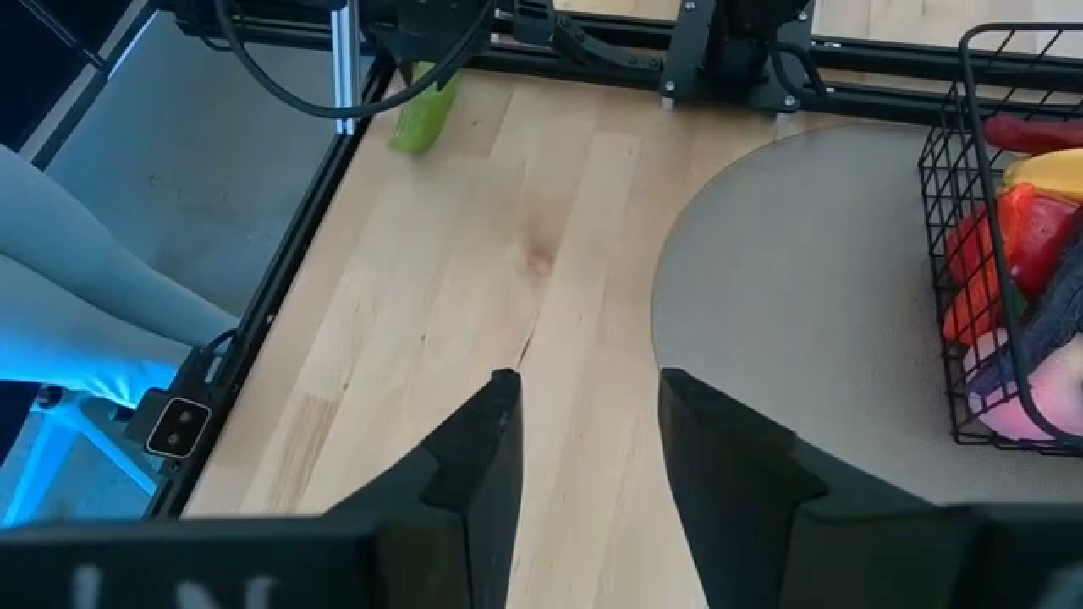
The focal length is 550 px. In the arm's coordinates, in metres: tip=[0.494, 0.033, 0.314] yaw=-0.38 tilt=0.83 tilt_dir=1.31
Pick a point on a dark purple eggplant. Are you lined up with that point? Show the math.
Dark purple eggplant: pixel (1051, 329)
Going straight down, the gripper lands at: (615, 526)
Error right in the image ≈ 0.259 m
Error up in the image ≈ 0.096 m
Image right, in the arm's axes = (cos(yaw), sin(yaw)) = (cos(-0.38), sin(-0.38)) = (0.929, -0.371)
Image up, in the arm's axes = (-sin(yaw), cos(yaw)) = (0.371, 0.929)
Move = error right × image right + error up × image up = 0.259 × (0.929, -0.371) + 0.096 × (0.371, 0.929) = (0.276, -0.007) m
New position = tip + move = (0.494, 0.033) + (0.276, -0.007) = (0.770, 0.026) m
Distance to move = √(0.276² + (-0.007)²) = 0.276 m
Lined up (within 0.02 m)? 0.276 ≥ 0.02, so no
